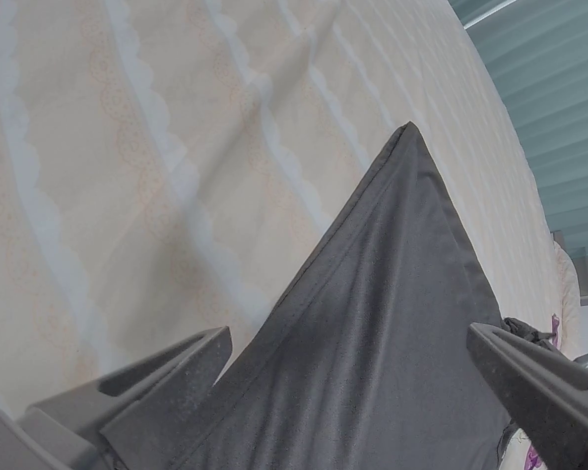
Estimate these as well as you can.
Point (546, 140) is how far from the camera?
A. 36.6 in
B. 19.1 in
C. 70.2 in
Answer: A
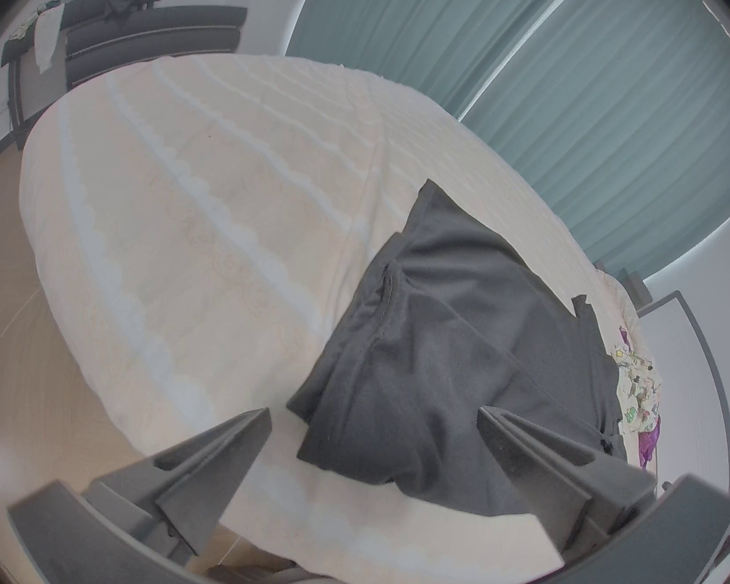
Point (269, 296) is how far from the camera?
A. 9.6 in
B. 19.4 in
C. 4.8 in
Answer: C
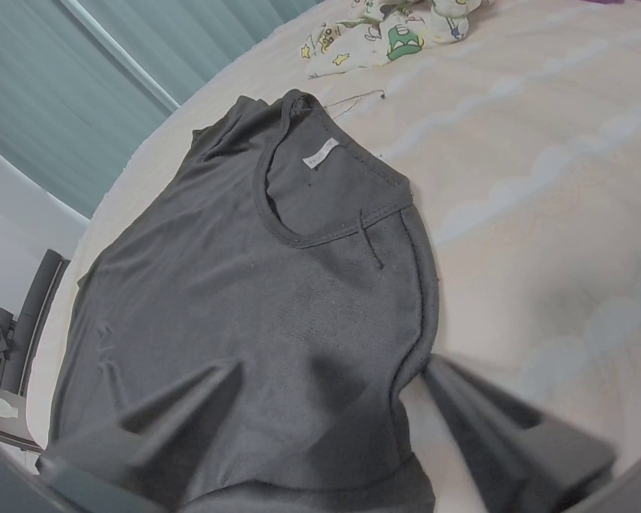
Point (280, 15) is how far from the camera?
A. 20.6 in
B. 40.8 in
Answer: B
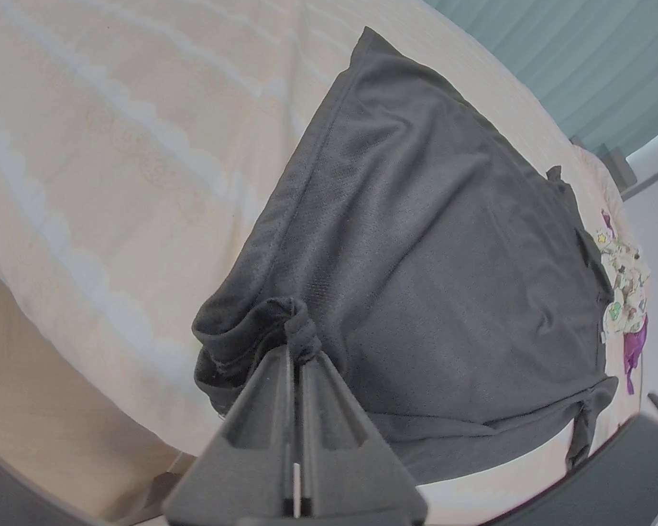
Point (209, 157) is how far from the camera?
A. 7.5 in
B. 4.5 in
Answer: B
